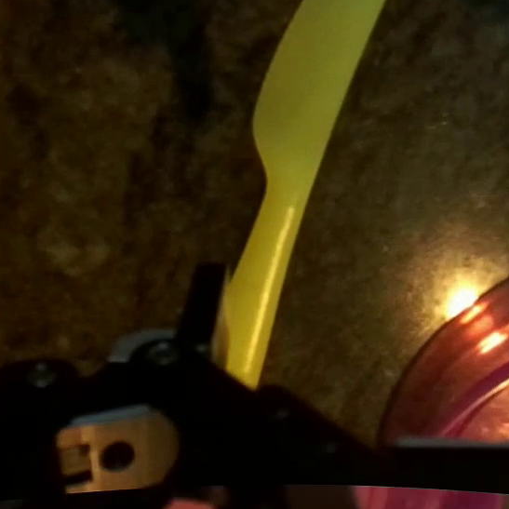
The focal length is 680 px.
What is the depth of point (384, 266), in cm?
20.9
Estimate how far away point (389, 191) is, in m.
0.199
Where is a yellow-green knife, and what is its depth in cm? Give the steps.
Position in the image: (308, 83)
Opposite edges: (253, 112), (328, 139)
Span in the image = √((328 - 253)² + (139 - 112)²) = 80 px
Physical span ≈ 2.3 cm
Depth = focal length × physical span / span in the image = 680 × 2.3 / 80 = 19.5 cm
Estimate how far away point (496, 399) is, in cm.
22.5
